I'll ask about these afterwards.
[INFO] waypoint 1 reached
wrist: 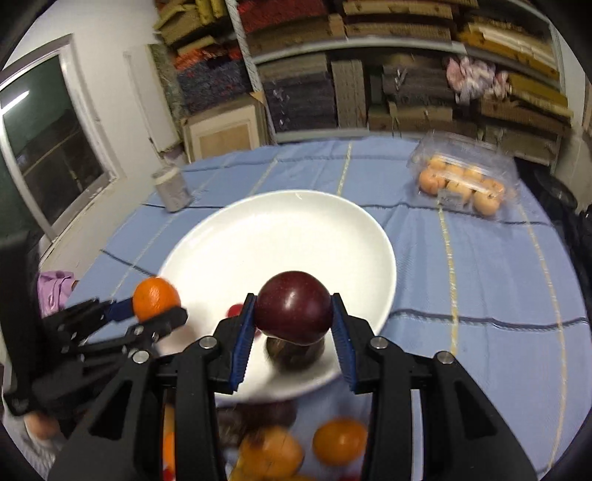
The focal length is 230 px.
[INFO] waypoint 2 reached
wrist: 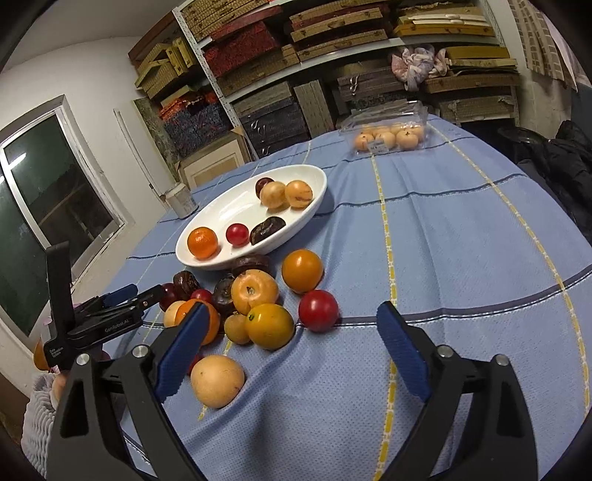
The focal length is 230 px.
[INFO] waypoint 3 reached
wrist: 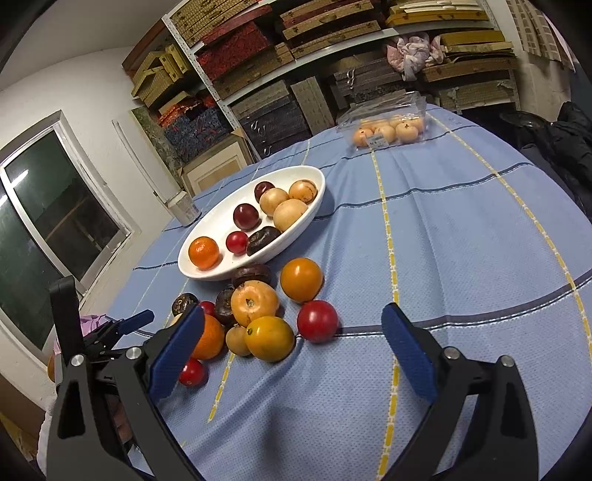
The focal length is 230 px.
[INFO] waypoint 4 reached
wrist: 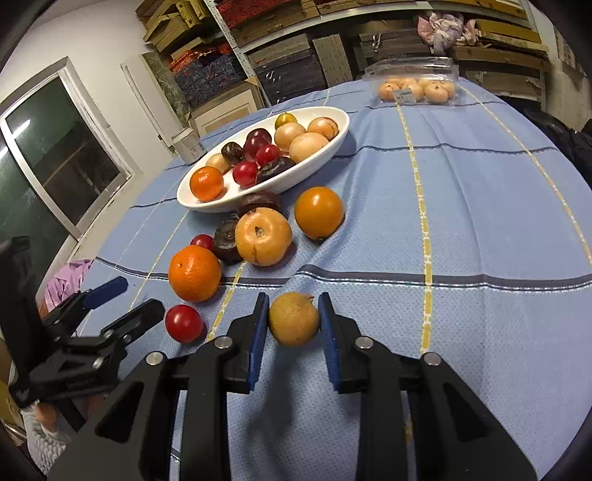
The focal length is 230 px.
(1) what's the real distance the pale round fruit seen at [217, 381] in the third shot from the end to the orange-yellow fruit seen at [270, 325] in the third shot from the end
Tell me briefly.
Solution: Estimated: 0.061 meters.
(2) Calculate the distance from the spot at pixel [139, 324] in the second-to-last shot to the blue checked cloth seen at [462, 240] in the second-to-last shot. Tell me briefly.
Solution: Roughly 0.384 meters in a straight line.
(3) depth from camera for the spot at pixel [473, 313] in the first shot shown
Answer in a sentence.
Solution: I'd say 0.159 meters.
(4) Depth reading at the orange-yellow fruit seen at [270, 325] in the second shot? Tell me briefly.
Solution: Somewhere near 0.160 meters.
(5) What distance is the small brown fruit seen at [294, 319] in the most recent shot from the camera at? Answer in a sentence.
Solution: The depth is 0.105 meters.
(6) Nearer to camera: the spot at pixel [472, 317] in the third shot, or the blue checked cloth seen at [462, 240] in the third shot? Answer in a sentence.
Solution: It looks like the spot at pixel [472, 317] in the third shot is nearer.
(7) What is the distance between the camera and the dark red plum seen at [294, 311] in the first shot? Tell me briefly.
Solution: About 0.106 meters from the camera.
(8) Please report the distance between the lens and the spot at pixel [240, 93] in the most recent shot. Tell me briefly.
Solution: 1.165 meters.
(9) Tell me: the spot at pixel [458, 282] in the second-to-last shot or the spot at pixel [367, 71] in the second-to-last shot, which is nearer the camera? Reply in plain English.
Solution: Looks like the spot at pixel [458, 282] in the second-to-last shot.
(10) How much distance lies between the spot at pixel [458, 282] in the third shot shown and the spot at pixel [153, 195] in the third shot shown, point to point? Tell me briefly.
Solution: Somewhere around 1.749 meters.
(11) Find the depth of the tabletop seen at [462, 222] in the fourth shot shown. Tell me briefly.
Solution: Around 0.134 meters.
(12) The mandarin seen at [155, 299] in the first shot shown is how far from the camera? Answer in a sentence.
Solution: That's 0.160 meters.
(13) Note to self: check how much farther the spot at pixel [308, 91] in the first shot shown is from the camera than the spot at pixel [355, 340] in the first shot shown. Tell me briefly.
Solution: 0.952 meters behind.
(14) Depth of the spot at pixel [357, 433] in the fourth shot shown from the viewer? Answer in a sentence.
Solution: I'd estimate 0.082 meters.
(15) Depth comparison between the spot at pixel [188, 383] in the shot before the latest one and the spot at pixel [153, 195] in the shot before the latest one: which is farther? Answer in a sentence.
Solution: The spot at pixel [153, 195] in the shot before the latest one is the farther one.
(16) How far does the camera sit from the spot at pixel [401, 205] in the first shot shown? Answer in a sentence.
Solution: The spot at pixel [401, 205] in the first shot shown sits about 0.289 meters away.
